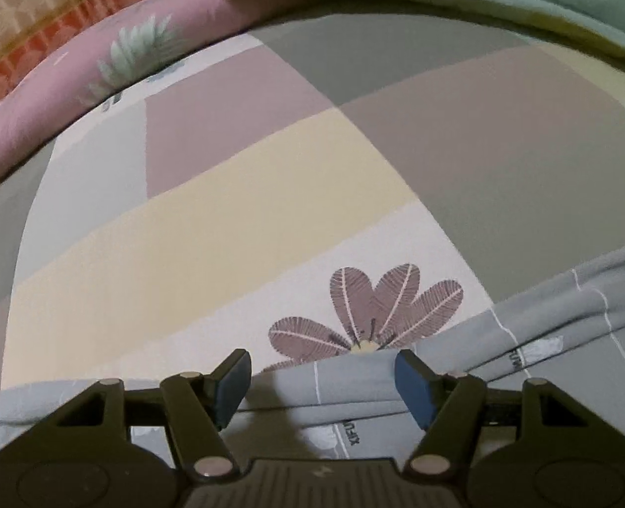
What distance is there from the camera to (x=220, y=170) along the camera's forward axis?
264 millimetres

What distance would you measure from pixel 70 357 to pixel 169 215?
0.12m

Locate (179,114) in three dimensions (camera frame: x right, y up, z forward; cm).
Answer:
(-13.8, 14.5, 34.7)

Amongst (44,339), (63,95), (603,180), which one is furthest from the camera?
(63,95)

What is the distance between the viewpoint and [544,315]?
13.6 cm

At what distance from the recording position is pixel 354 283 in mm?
179

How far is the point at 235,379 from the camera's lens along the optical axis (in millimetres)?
123

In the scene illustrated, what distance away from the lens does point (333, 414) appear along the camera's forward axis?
0.14m

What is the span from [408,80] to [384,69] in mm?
33

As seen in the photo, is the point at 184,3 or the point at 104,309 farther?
the point at 184,3

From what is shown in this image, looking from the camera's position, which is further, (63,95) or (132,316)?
(63,95)

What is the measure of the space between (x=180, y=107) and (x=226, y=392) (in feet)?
1.11

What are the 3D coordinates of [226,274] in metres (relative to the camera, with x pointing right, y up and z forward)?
(-0.048, -0.011, 0.203)

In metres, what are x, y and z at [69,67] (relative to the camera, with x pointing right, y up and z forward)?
(-0.376, 0.291, 0.424)

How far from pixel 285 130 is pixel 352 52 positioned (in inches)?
5.62

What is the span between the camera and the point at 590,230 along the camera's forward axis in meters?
0.16

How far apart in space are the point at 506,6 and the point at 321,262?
348 mm

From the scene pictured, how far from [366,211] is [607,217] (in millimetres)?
145

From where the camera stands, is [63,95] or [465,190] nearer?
[465,190]

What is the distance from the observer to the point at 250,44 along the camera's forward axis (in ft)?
1.40

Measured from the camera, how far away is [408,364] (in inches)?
4.78

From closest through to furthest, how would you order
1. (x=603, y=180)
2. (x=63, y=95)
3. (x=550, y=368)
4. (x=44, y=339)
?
1. (x=550, y=368)
2. (x=603, y=180)
3. (x=44, y=339)
4. (x=63, y=95)

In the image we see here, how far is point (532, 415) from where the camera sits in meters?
0.07
